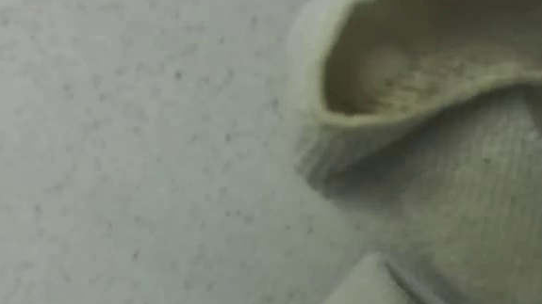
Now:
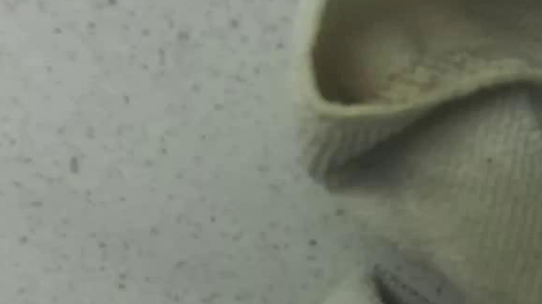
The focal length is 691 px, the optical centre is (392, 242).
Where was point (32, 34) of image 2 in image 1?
out of view
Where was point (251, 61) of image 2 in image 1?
out of view
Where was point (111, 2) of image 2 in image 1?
out of view
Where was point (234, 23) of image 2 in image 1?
out of view
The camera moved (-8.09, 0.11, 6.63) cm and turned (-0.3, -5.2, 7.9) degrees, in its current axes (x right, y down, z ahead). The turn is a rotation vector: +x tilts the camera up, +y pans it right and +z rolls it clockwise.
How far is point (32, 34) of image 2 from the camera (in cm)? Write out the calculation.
Match in image 1: out of view, so can't triangulate
Depth by eye ≈ 16.2 cm
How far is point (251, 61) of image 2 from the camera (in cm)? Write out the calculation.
Match in image 1: out of view, so can't triangulate
Depth by eye ≈ 16.2 cm
